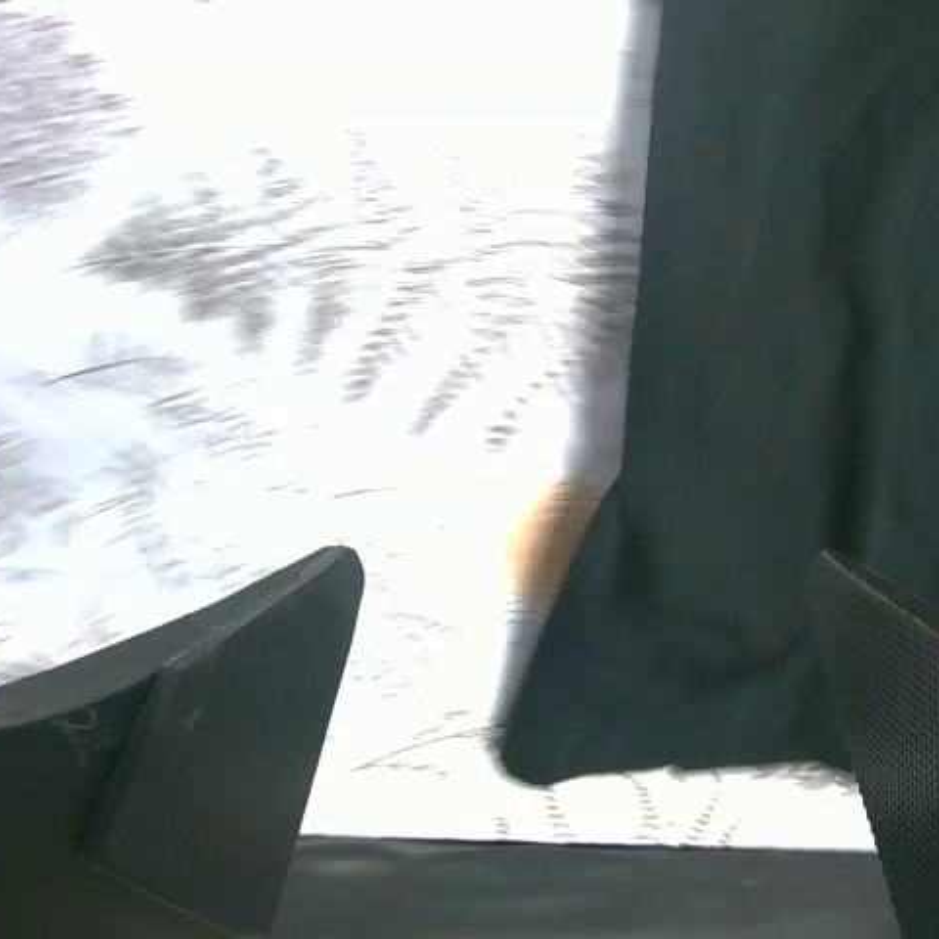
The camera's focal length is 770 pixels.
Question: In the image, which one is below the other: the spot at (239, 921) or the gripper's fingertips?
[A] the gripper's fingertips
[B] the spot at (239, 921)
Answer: B

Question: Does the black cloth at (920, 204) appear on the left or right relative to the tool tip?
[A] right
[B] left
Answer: A

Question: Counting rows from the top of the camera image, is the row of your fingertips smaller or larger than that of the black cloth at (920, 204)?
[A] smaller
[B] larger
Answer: B

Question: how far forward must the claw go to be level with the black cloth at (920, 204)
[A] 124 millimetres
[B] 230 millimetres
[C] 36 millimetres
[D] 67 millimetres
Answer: A

